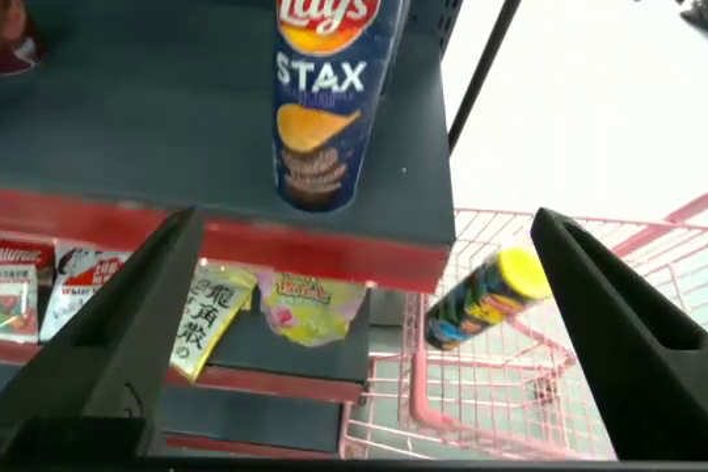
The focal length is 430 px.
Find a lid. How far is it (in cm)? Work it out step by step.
Pixel: (519, 264)
Edge pixels: (514, 248), (531, 297)
Apparent size = √((531 − 514)² + (297 − 248)²) = 52 px
True size ≈ 5.4 cm
Distance = focal length × true size / apparent size = 430 × 5.4 / 52 = 44.7 cm
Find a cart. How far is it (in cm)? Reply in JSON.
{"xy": [527, 417], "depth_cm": 115.8}
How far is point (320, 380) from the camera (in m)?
0.681
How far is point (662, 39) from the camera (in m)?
2.442
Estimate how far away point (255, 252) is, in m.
0.337
